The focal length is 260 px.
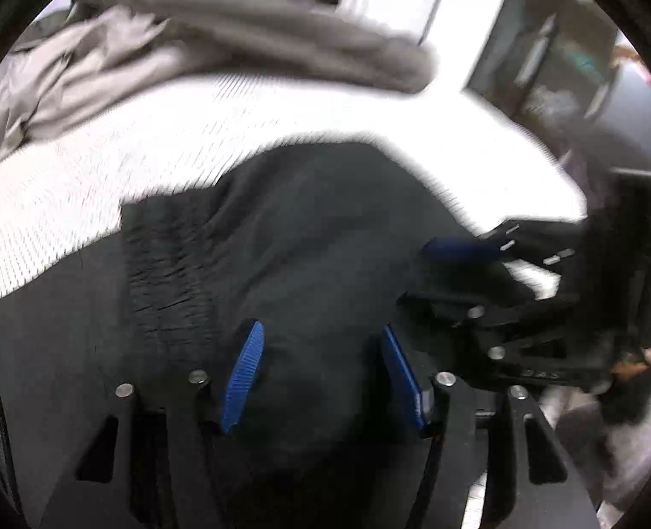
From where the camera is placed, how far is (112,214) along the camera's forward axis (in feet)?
0.64

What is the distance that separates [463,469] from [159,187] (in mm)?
306

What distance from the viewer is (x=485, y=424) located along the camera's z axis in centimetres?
6.2

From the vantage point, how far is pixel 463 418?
0.06 m

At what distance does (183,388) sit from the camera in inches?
2.75

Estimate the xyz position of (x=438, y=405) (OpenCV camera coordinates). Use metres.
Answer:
(0.037, 0.046, 0.072)

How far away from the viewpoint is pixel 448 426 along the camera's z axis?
5.8cm

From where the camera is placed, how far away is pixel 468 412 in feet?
0.20

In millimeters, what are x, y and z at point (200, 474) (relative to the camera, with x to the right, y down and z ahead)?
(-29, 49, 42)

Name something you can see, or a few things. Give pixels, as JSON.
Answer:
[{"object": "gathered waistband", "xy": [166, 264]}, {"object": "white mattress", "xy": [94, 162]}]

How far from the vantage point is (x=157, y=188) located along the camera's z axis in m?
0.23

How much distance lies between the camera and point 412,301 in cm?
15.3
